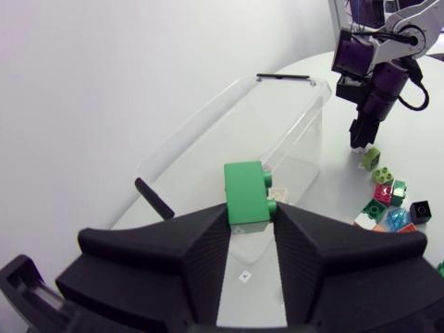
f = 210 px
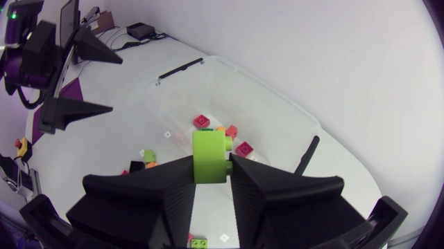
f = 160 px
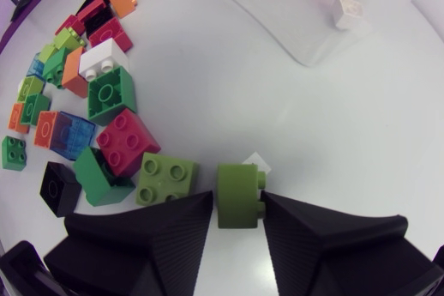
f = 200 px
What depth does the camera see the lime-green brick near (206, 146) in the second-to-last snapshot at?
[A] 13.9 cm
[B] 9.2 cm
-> [B] 9.2 cm
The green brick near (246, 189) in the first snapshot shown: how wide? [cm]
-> 2.1 cm
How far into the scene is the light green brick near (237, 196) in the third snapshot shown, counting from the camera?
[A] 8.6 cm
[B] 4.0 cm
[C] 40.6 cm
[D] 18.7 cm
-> [A] 8.6 cm
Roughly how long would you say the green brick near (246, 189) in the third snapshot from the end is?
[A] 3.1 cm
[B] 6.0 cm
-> [A] 3.1 cm
